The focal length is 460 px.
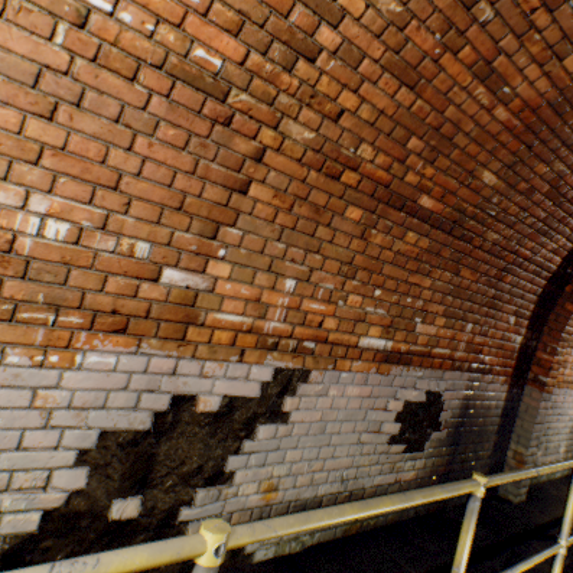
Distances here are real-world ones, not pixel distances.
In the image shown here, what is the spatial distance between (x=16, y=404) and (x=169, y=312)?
0.74 m

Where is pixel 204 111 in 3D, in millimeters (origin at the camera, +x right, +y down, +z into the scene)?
(-375, -819, 2159)

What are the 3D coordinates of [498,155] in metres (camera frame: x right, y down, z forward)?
(1.53, -0.95, 3.15)

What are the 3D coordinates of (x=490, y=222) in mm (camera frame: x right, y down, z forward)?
(1695, -532, 3675)

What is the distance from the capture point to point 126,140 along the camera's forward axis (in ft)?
6.75

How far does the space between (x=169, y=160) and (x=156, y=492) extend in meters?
1.75

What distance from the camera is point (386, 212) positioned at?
306 centimetres

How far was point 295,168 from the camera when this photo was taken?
8.35 ft

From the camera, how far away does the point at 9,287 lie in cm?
199

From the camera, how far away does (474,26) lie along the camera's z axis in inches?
90.1

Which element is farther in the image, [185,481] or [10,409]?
[185,481]

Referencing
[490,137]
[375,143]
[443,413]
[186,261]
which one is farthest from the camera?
[443,413]

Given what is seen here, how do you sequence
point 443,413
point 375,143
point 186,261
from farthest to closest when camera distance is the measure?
1. point 443,413
2. point 375,143
3. point 186,261

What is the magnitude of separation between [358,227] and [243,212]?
86cm

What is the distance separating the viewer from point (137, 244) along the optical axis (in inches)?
88.4

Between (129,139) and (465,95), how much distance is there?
1930mm

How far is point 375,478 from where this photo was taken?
3.79 metres

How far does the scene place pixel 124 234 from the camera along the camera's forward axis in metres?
2.20

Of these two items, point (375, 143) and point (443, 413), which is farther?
point (443, 413)

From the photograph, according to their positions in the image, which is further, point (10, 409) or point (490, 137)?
point (490, 137)

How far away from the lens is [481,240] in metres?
3.76

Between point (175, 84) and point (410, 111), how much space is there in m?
1.36

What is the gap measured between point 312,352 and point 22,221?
182 cm
